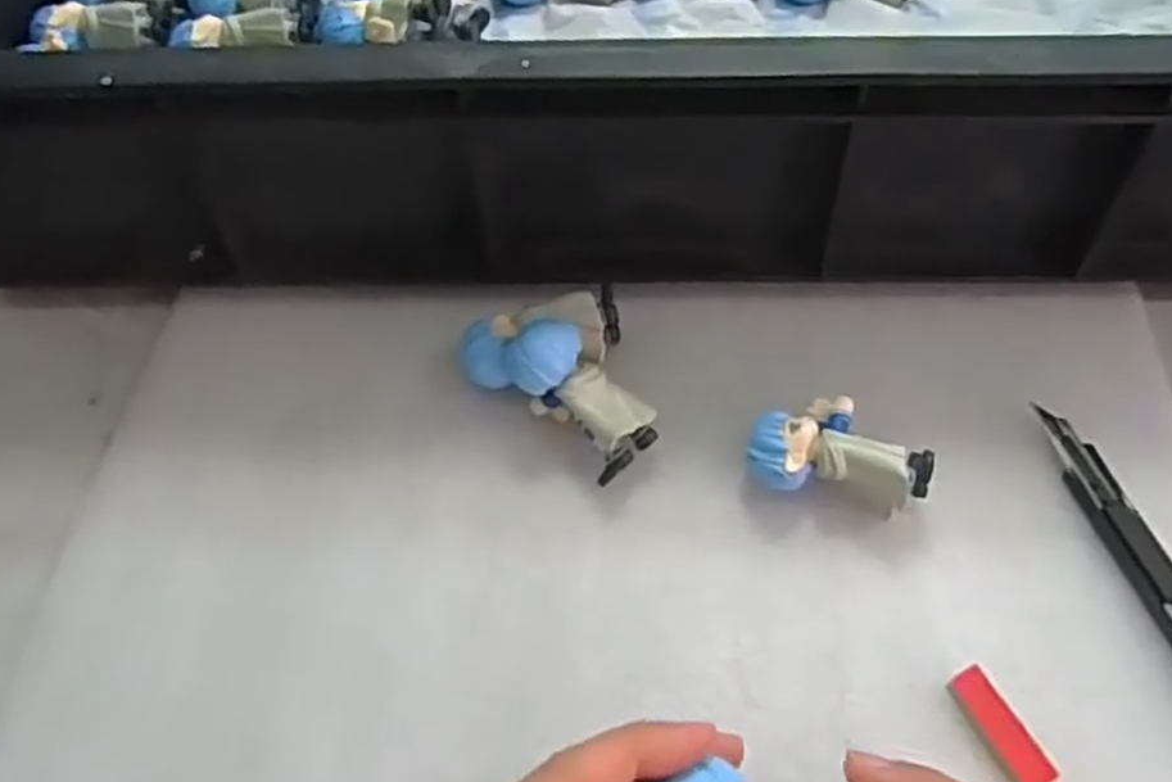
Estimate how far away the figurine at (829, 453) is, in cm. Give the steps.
Opposite edges: (748, 437), (935, 464)
Physical span ~ 6.7 cm
Apparent span = sqrt((935 - 748)**2 + (464 - 437)**2) = 189 px
Focal length ~ 980 px
Distance = focal length * physical span / apparent span = 980 * 6.7 / 189 = 34.7 cm
